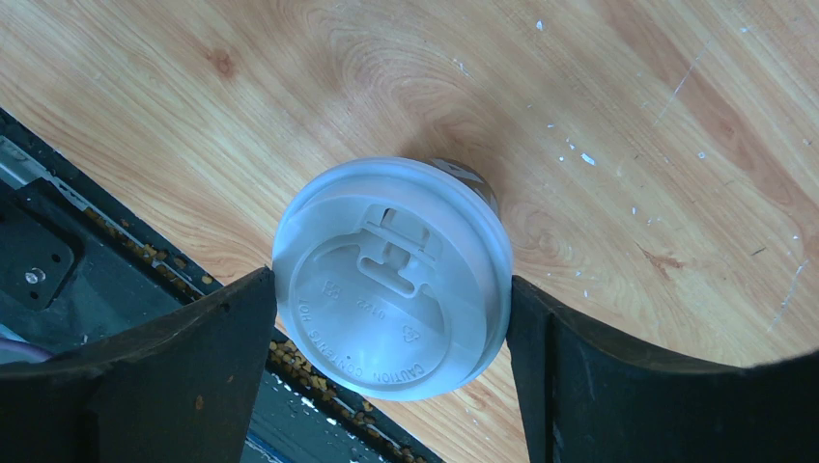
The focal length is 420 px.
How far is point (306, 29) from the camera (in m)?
0.208
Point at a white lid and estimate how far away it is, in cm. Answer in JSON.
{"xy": [393, 248], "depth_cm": 13.2}
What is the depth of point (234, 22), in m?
0.211
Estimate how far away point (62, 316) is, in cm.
29.4
